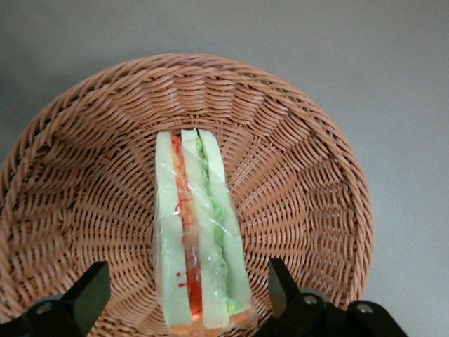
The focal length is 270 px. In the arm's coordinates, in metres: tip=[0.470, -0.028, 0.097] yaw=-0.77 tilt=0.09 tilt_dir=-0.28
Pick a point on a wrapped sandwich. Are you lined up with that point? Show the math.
Wrapped sandwich: pixel (198, 239)
Where the gripper would land: (206, 259)
Gap right in the image ≈ -0.004 m
Gap up in the image ≈ 0.016 m
Image right, in the arm's axes = (cos(yaw), sin(yaw)) = (cos(-0.77), sin(-0.77)) = (0.718, -0.696)
Image up, in the arm's axes = (-sin(yaw), cos(yaw)) = (0.696, 0.718)
Move = gap right · image right + gap up · image up = -0.004 · (0.718, -0.696) + 0.016 · (0.696, 0.718) = (0.008, 0.014) m
Goal = tip + move = (0.470, -0.028) + (0.008, 0.014) = (0.478, -0.014) m
Length of the move = √(0.008² + 0.014²) = 0.016 m
Lined up (within 0.02 m)? 0.016 < 0.02, so yes
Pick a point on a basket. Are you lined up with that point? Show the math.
Basket: pixel (295, 182)
Where the gripper would land: (206, 259)
Gap right in the image ≈ 0.083 m
Gap up in the image ≈ 0.031 m
Image right, in the arm's axes = (cos(yaw), sin(yaw)) = (cos(-0.77), sin(-0.77)) = (0.718, -0.696)
Image up, in the arm's axes = (-sin(yaw), cos(yaw)) = (0.696, 0.718)
Move = gap right · image right + gap up · image up = 0.083 · (0.718, -0.696) + 0.031 · (0.696, 0.718) = (0.081, -0.036) m
Goal = tip + move = (0.470, -0.028) + (0.081, -0.036) = (0.551, -0.064) m
Length of the move = √(0.081² + (-0.036)²) = 0.089 m
Lined up (within 0.02 m)? 0.089 ≥ 0.02, so no
